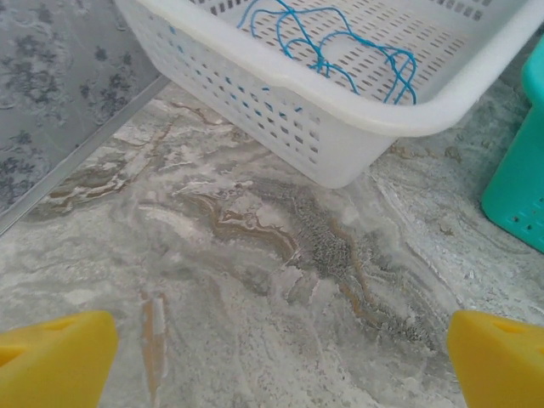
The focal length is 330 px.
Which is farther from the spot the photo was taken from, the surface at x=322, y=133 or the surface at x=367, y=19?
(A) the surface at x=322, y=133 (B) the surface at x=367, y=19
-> B
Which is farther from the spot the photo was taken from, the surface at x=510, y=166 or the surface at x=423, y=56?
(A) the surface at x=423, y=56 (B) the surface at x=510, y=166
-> A
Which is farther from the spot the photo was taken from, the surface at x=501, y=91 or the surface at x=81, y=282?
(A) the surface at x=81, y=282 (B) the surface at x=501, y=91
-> B
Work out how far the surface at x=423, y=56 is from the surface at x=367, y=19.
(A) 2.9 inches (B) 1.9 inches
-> A
